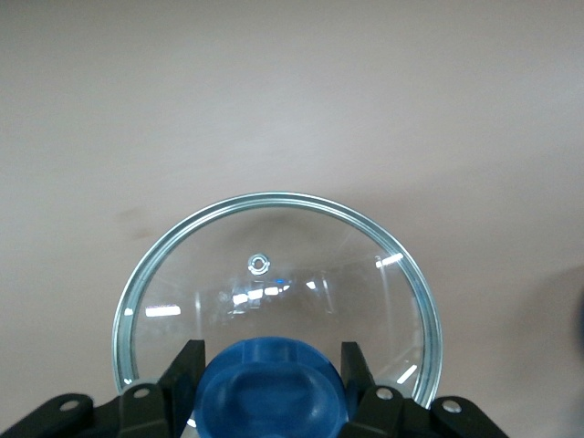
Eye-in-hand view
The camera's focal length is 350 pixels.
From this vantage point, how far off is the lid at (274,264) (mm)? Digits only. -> 320
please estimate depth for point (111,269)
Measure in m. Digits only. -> 0.343
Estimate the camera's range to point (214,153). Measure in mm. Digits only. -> 333
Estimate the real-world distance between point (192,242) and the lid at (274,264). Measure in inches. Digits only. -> 3.0
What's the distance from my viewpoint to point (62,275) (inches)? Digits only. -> 13.5
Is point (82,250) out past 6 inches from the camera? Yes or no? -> yes
